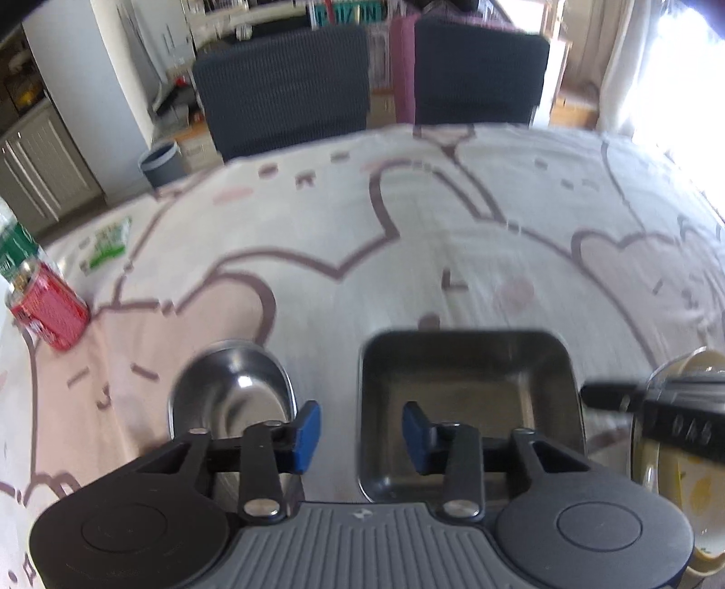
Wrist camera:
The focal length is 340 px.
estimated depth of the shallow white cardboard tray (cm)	no shallow white cardboard tray visible
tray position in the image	(466, 399)
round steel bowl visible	true
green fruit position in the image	not in the image
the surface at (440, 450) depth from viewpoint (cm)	9.6
